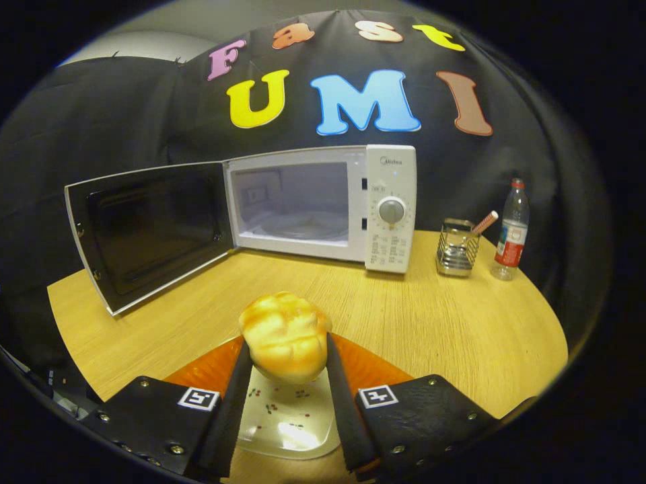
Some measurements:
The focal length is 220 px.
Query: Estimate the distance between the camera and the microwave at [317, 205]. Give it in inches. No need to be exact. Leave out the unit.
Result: 25
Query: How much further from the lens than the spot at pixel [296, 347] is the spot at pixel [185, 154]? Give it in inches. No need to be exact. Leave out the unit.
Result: 30
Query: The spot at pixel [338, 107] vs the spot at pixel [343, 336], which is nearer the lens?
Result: spot at pixel [343, 336]
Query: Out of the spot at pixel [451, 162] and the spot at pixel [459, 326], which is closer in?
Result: spot at pixel [459, 326]
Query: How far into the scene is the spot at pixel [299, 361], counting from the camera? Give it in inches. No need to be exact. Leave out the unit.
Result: 4
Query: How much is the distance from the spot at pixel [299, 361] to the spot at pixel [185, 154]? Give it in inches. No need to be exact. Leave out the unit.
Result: 46
